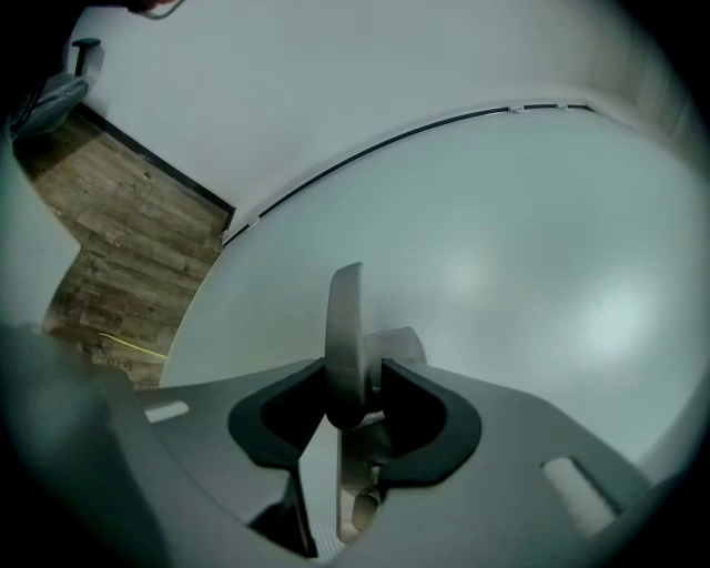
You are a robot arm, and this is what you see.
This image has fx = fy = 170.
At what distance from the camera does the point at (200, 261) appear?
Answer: 78.1 centimetres
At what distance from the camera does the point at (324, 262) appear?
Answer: 48.9 centimetres
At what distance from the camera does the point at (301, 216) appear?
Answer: 60.9 centimetres
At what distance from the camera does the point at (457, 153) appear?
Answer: 39.1 centimetres
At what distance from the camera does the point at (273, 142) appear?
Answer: 59.9 centimetres
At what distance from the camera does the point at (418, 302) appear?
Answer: 33.2 centimetres
